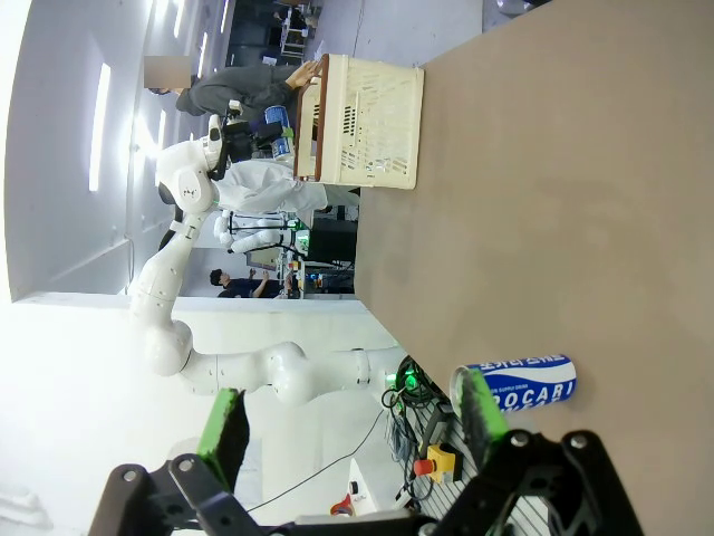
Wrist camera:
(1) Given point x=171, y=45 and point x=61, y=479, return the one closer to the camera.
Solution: Point x=61, y=479
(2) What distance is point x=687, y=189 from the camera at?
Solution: 0.8 feet
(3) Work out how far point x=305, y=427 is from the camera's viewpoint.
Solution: 7.0 feet
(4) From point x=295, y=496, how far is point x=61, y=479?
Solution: 5.1 feet
